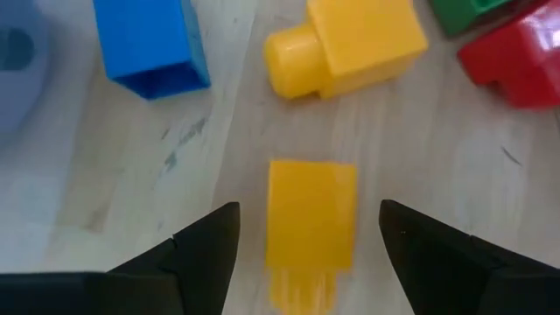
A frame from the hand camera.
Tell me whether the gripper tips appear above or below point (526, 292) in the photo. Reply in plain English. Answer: The gripper tips appear above point (526, 292) in the photo.
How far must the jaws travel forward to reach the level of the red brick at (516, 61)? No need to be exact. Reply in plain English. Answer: Along the gripper's pointing direction, the red brick at (516, 61) lies ahead of the fingertips by 0.02 meters.
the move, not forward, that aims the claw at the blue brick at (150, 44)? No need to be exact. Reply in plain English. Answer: Pointing the fingers straight at the blue brick at (150, 44) calls for a shift of 0.06 meters to the left and 0.06 meters up.
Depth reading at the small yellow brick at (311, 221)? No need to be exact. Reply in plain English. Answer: Measured from the camera, the small yellow brick at (311, 221) is 0.10 meters away.
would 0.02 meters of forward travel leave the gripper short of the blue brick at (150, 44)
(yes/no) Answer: no
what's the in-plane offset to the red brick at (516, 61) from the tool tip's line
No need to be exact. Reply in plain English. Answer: You point straight at the red brick at (516, 61) after moving 0.08 meters to the right and 0.05 meters up.
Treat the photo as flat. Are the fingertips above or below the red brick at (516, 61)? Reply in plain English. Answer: The fingertips appear below the red brick at (516, 61) in the photo.
